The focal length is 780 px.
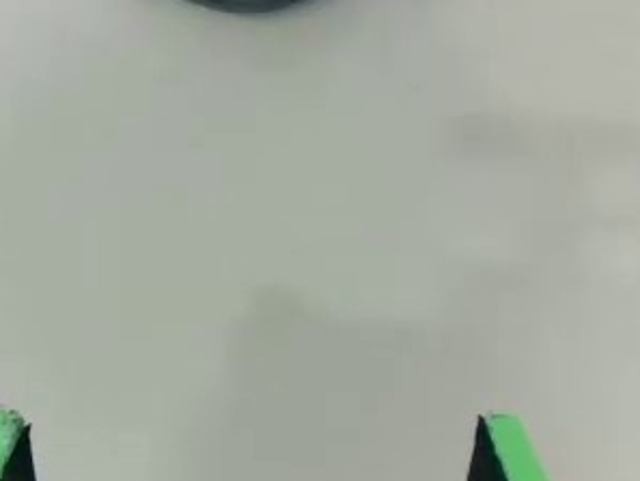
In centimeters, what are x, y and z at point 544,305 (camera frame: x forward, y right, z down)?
(31.3, 9.2, 2.6)

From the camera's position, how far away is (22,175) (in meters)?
0.263

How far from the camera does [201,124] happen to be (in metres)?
0.272

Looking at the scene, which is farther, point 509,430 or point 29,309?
point 29,309

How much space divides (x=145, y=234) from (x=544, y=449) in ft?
0.632

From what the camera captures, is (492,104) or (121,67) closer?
(121,67)

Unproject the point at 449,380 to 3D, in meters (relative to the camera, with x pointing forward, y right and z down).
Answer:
(0.311, 0.053, 0.056)

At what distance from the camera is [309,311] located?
11.54 inches

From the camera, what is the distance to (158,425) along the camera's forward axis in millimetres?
290

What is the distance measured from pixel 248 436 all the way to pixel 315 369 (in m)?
0.037

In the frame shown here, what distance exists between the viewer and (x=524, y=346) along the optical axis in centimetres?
31.5

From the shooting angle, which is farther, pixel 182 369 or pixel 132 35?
pixel 182 369

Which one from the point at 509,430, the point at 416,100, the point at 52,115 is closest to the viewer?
the point at 509,430

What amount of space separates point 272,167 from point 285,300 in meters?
0.050

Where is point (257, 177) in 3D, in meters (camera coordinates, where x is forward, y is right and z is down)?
(0.280, -0.022, -0.022)

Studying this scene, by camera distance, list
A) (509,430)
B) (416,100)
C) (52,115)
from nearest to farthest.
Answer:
(509,430) < (52,115) < (416,100)

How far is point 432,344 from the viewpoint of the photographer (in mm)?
306

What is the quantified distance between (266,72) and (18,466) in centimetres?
18.5

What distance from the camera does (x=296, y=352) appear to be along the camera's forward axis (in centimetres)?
29.6

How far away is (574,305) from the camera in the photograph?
1.036 ft

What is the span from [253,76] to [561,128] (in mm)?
123

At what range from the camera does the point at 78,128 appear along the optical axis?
26.4 cm

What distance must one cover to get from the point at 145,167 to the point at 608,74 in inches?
7.30
